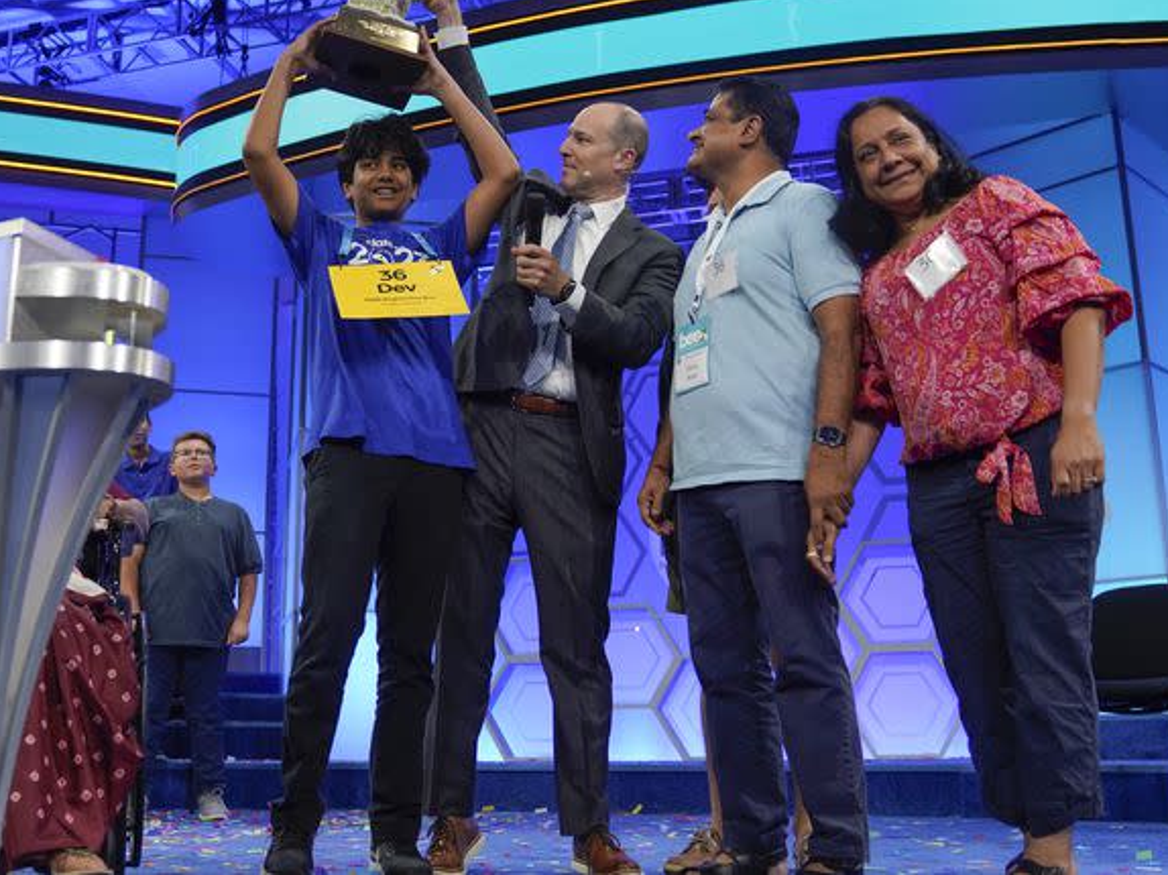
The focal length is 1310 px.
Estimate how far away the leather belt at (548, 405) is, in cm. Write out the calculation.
Opposite edges: (512, 400), (575, 410)
Real span ≈ 12.1 cm
Span in the image = sqrt((575 - 512)^2 + (410 - 400)^2) = 64 px
Depth = focal length * real span / span in the image = 1310 * 12.1 / 64 = 247.7 cm
